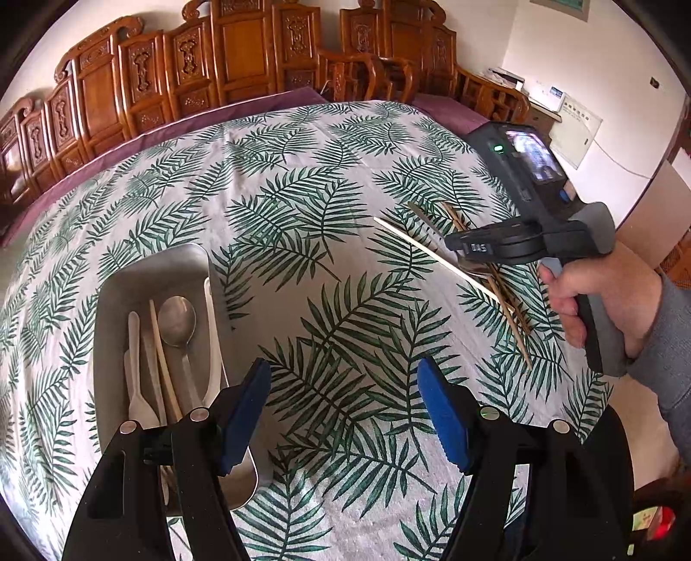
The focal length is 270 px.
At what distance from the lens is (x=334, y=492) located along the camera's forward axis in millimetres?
155

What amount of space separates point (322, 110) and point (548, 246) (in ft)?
1.903

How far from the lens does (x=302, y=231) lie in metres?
0.289

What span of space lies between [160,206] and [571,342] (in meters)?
0.514

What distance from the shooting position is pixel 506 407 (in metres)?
0.195

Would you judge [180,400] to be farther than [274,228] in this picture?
No

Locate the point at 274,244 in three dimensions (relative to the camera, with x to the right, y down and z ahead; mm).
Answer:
(-76, -54, 276)

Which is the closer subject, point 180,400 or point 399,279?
point 180,400

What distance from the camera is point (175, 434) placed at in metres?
0.062

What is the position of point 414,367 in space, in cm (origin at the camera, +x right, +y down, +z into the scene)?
(5.9, 6.2, 21.4)

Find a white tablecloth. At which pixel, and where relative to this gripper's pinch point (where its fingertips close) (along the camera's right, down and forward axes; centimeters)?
[281, 173], offset (-9.3, -21.0, 22.1)

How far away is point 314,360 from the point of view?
0.212 metres

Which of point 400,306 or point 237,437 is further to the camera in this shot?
point 400,306

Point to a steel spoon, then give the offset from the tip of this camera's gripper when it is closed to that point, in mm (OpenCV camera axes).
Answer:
[178, 322], offset (-153, -9, 78)

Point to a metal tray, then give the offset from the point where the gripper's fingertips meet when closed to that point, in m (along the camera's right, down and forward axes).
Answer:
(143,281), offset (-0.193, -0.047, 0.070)

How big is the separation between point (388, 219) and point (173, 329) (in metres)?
0.264

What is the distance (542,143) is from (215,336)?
1.051 ft

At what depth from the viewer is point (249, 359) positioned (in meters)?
0.207

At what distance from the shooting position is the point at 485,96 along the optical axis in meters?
0.942

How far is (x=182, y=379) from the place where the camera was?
18.8 cm
